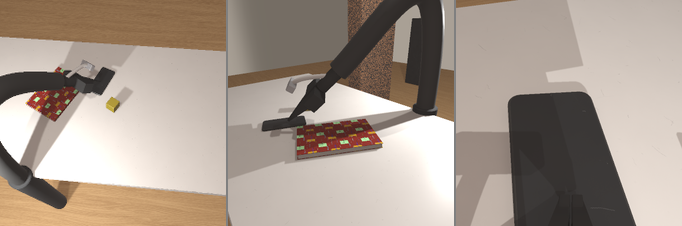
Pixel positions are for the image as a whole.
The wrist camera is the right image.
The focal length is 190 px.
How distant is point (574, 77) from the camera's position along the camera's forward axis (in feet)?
0.632

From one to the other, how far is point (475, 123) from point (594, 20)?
0.206 meters

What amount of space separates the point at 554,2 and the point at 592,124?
207 millimetres

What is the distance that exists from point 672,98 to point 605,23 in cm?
13.6

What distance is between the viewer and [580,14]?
265mm

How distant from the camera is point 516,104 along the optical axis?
15.3 centimetres

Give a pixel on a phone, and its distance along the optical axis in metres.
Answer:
[564, 164], 0.131 metres

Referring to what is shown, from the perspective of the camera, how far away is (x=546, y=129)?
145 millimetres

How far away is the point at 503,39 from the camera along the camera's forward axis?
8.16 inches

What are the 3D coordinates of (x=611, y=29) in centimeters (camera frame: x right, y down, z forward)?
(5.7, -11.1, 25.7)

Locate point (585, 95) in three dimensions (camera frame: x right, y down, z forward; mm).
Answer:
(15, -16, 170)

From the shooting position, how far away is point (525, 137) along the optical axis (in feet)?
0.452

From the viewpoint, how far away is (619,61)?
0.721 feet

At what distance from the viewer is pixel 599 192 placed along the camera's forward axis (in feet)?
0.408
